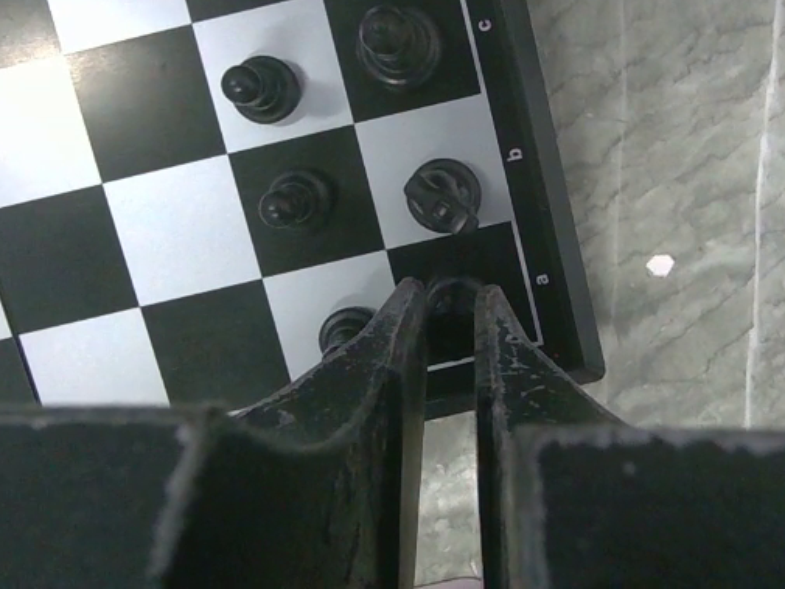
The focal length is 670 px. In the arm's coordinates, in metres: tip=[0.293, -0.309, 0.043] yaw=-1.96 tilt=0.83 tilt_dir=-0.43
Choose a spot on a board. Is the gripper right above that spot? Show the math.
Board: pixel (61, 269)
Going straight down, the gripper lands at: (455, 285)
Offset right in the picture ≈ -0.098 m
Offset up in the picture ≈ 0.003 m
Picture right, in the arm's axes = (cos(yaw), sin(yaw)) = (cos(-1.96), sin(-1.96)) = (-0.379, -0.925)
Picture up, in the arm's axes = (-sin(yaw), cos(yaw)) = (0.925, -0.379)
Move = offset right * picture right + offset up * picture up = -0.098 * (-0.379, -0.925) + 0.003 * (0.925, -0.379) = (0.040, 0.090) m
Goal = tip + move = (0.293, -0.309) + (0.040, 0.090) = (0.333, -0.219) m
Length of the move = sqrt(0.040^2 + 0.090^2) = 0.098 m
Lined up (within 0.02 m)? 0.098 >= 0.02, so no
